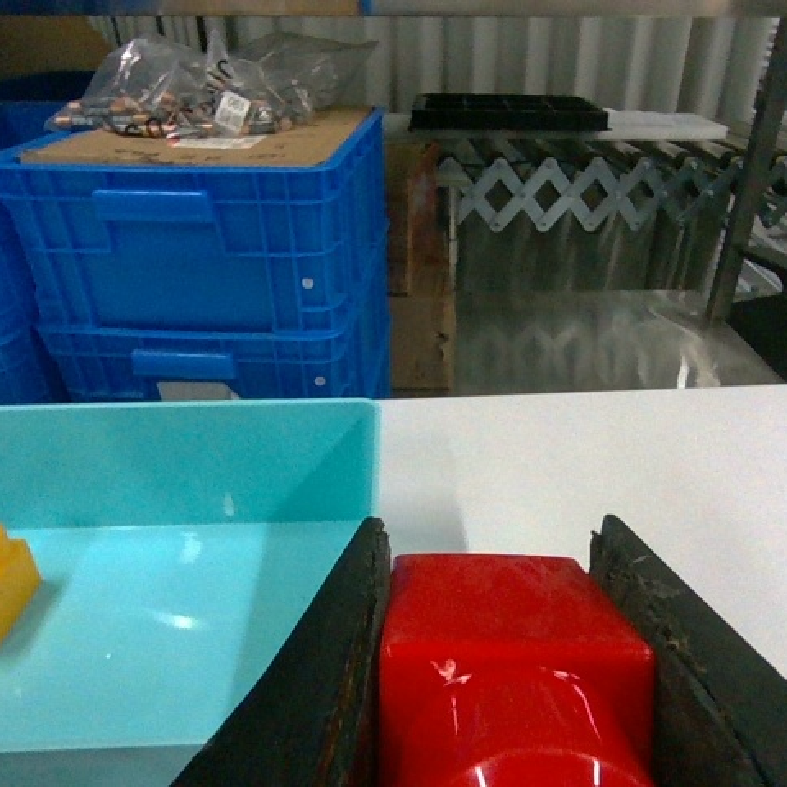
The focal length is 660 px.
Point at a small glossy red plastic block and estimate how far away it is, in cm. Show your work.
Location: (517, 676)
Edges: (381, 670), (653, 670)
Span in pixels = 653 - 381 = 272 px
Physical span ≈ 3.2 cm
Depth = focal length · physical span / span in pixels = 660 · 3.2 / 272 = 7.8 cm
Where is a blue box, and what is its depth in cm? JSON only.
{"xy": [184, 528], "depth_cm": 46.9}
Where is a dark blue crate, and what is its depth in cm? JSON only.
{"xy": [10, 369], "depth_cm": 64.6}
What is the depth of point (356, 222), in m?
0.710
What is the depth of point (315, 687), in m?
0.068
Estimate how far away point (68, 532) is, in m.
0.468
